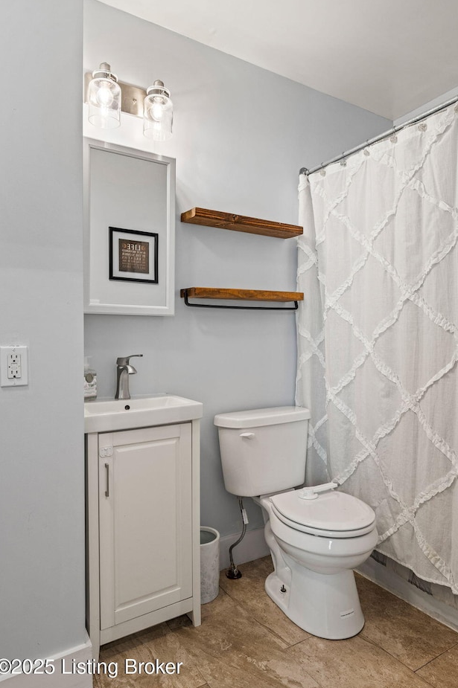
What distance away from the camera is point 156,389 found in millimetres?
2046

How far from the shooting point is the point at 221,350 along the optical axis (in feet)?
7.35

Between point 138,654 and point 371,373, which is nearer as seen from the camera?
point 138,654

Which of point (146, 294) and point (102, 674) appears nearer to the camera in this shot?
point (102, 674)

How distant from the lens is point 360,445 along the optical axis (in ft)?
6.82

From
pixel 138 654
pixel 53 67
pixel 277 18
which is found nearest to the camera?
pixel 53 67

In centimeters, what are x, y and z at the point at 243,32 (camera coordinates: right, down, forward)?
(7, -142, 204)

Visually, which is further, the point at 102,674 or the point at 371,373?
the point at 371,373

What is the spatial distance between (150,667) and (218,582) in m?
0.51

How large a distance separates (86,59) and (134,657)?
2319 millimetres

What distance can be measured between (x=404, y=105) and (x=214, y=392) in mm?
2049

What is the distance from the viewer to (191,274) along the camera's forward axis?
2134 millimetres

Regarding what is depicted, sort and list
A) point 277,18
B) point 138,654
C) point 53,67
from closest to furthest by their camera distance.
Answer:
point 53,67, point 138,654, point 277,18

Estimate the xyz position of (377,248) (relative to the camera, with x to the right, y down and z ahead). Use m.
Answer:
(0.66, -0.42, 1.99)

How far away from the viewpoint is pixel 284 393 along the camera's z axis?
8.08 feet

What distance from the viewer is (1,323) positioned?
1.33 metres

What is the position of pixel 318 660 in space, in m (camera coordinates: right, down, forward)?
(0.32, 1.12, 1.60)

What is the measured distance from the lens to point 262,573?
2.21 metres

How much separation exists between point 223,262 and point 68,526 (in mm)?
1352

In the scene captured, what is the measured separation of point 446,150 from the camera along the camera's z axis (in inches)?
67.6

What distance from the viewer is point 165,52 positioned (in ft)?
6.68

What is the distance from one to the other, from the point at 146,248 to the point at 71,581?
1287 millimetres

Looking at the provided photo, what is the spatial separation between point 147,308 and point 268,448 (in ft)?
2.81
